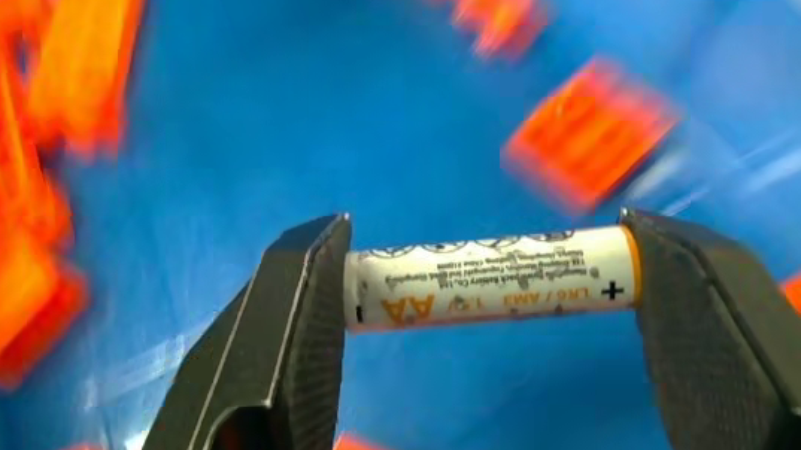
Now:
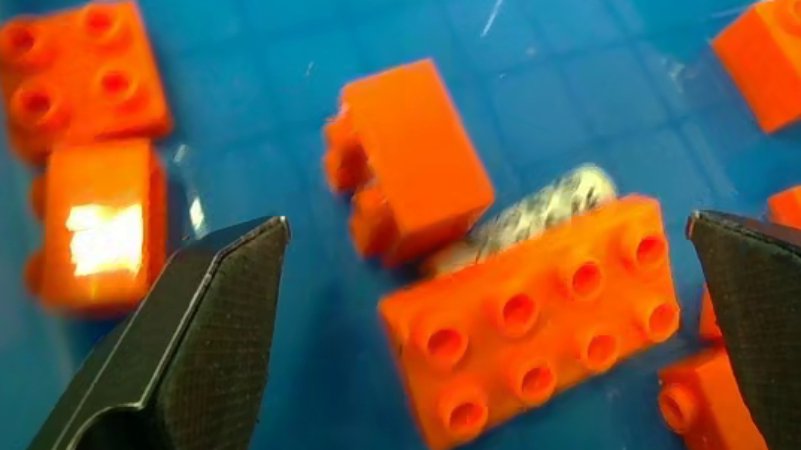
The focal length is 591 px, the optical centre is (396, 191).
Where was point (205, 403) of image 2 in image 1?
on the gripper
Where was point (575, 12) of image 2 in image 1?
hidden
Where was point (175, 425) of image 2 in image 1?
on the gripper
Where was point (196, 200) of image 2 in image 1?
out of view
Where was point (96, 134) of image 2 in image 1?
out of view
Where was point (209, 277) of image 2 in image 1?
on the gripper
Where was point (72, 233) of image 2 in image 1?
out of view
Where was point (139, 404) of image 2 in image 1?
on the gripper
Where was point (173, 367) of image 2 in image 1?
on the gripper
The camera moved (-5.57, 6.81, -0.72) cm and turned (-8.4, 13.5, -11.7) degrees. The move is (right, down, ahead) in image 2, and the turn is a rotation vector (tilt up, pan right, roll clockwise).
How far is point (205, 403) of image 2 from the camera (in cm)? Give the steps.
Same point in image 1: it moves with the camera, so can't triangulate
Depth by eye ≈ 6.6 cm
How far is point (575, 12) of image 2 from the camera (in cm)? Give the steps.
Same point in image 1: hidden, so can't triangulate
Depth by eye ≈ 16.9 cm
